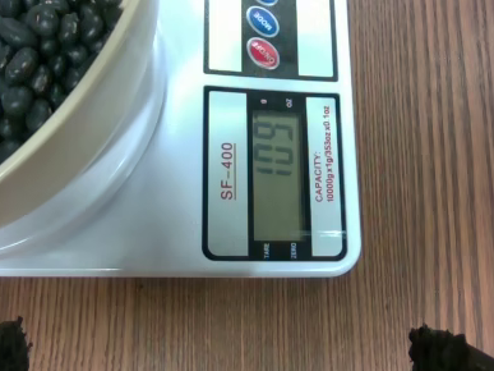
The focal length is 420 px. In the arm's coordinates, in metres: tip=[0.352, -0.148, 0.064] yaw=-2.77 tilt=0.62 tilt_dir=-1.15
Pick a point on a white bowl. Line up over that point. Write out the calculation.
White bowl: at (37, 178)
Spot straight below the gripper: (233, 312)
Error right in the image ≈ -0.037 m
Error up in the image ≈ 0.036 m
Image right, in the arm's axes = (cos(yaw), sin(yaw)) = (cos(-2.77), sin(-2.77)) = (-0.932, -0.363)
Image up, in the arm's axes = (-sin(yaw), cos(yaw)) = (0.363, -0.932)
Move = error right × image right + error up × image up = -0.037 × (-0.932, -0.363) + 0.036 × (0.363, -0.932) = (0.048, -0.020) m
Goal = tip + move = (0.352, -0.148) + (0.048, -0.020) = (0.400, -0.168) m
Distance to move = √(0.048² + (-0.020)²) = 0.052 m
Already lined up (within 0.02 m)? 0.052 ≥ 0.02, so no
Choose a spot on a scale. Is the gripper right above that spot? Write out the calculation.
Scale: at (216, 195)
Spot straight below the gripper: (233, 312)
Error right in the image ≈ -0.006 m
Error up in the image ≈ 0.045 m
Image right, in the arm's axes = (cos(yaw), sin(yaw)) = (cos(-2.77), sin(-2.77)) = (-0.932, -0.363)
Image up, in the arm's axes = (-sin(yaw), cos(yaw)) = (0.363, -0.932)
Move = error right × image right + error up × image up = -0.006 × (-0.932, -0.363) + 0.045 × (0.363, -0.932) = (0.022, -0.040) m
Goal = tip + move = (0.352, -0.148) + (0.022, -0.040) = (0.374, -0.188) m
Distance to move = √(0.022² + (-0.040)²) = 0.046 m
Lined up (within 0.02 m)? 0.046 ≥ 0.02, so no
